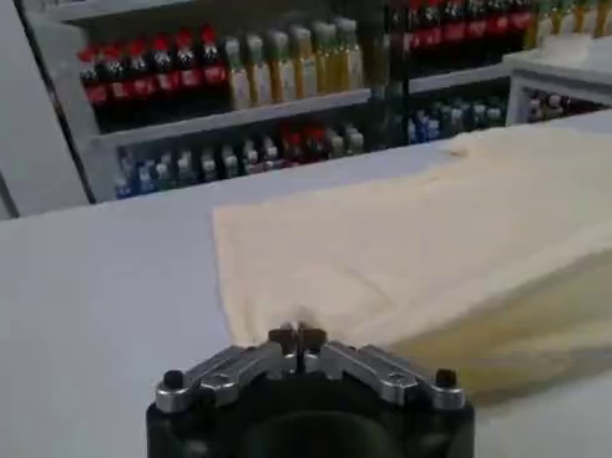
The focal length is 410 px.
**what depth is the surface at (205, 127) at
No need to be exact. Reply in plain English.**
The surface at (205, 127) lies at roughly 125 cm from the camera.

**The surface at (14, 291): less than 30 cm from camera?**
No

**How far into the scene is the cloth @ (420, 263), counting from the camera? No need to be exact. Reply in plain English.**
The depth at the cloth @ (420, 263) is 36 cm.

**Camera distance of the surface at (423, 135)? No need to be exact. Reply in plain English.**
From where the picture was taken, the surface at (423, 135) is about 144 cm away.

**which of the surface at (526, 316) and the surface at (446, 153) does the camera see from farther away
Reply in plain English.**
Measured from the camera, the farther of the surface at (526, 316) and the surface at (446, 153) is the surface at (446, 153).

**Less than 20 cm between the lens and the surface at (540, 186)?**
No

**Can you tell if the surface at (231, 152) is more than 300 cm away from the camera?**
No

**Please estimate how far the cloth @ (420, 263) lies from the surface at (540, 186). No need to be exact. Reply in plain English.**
The distance of the cloth @ (420, 263) from the surface at (540, 186) is about 20 cm.

